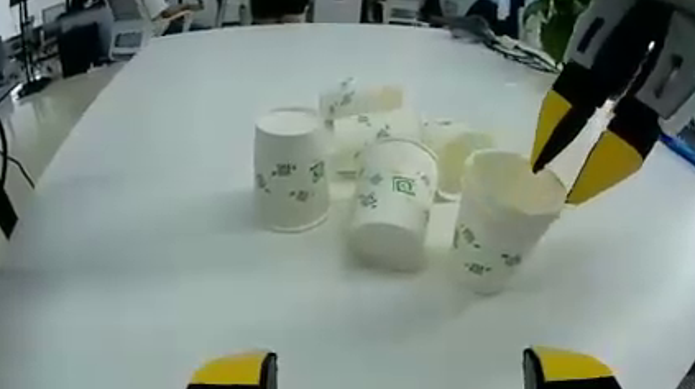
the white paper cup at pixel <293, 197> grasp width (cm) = 5.6
